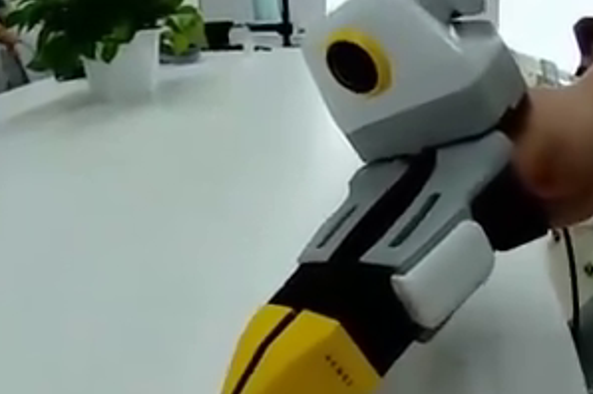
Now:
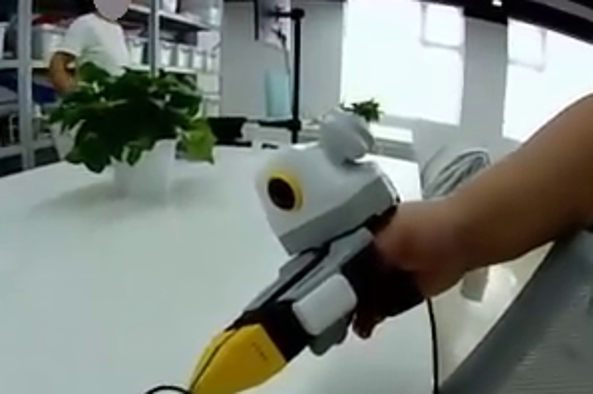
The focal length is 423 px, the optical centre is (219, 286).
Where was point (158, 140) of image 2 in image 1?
[137, 30]
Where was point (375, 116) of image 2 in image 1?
hidden
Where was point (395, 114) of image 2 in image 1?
hidden
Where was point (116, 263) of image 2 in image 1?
[91, 170]
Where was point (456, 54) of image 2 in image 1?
out of view
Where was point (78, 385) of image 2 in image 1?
[33, 364]
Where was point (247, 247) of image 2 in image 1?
[266, 138]
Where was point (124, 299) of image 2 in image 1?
[103, 215]
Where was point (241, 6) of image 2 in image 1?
out of view
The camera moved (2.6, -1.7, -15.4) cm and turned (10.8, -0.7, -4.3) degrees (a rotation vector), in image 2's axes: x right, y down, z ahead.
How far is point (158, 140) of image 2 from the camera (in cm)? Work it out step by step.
Same point in image 1: (137, 30)
Lens distortion: too large to triangulate
Depth ≈ 84.0 cm
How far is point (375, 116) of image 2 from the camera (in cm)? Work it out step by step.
Same point in image 1: hidden, so can't triangulate
Depth ≈ 382.5 cm
